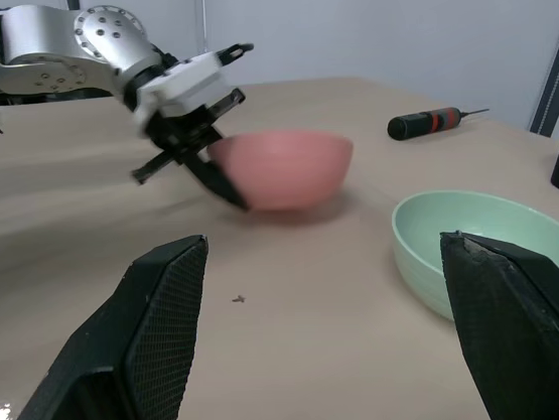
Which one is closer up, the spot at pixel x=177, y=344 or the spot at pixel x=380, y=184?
The spot at pixel x=177, y=344
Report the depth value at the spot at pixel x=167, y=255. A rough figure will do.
Approx. 0.08 m
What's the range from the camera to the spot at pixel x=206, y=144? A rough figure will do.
Approx. 0.35 m
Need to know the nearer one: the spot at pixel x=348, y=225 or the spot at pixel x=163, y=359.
The spot at pixel x=163, y=359
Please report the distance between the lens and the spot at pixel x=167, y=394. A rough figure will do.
Approx. 0.07 m
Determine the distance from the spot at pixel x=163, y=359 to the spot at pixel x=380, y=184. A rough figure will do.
Approx. 0.40 m
